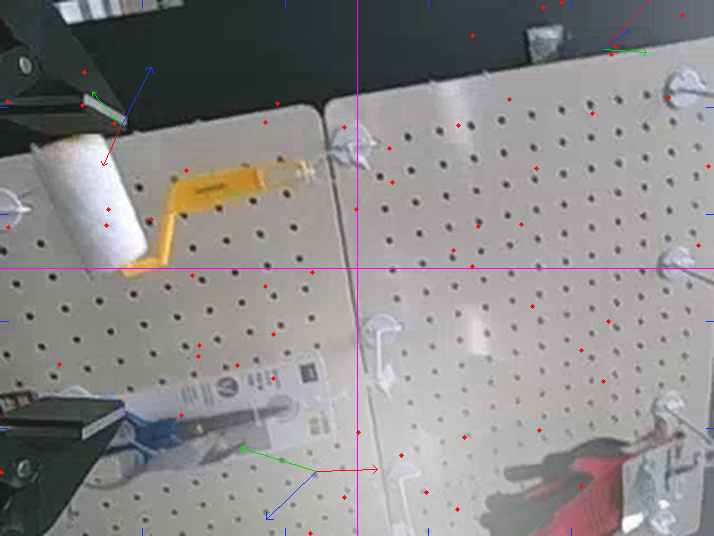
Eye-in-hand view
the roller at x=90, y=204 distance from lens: 11.0 inches
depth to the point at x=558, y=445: 21.7 inches
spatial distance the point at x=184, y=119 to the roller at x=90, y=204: 6.0 inches
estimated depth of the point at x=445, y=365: 19.3 inches
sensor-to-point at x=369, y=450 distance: 19.8 inches
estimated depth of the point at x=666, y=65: 17.6 inches
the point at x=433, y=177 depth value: 17.0 inches
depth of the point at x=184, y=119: 15.9 inches
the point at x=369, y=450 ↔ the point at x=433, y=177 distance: 11.2 inches
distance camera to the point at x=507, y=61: 17.5 inches
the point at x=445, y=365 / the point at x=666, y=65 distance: 13.6 inches
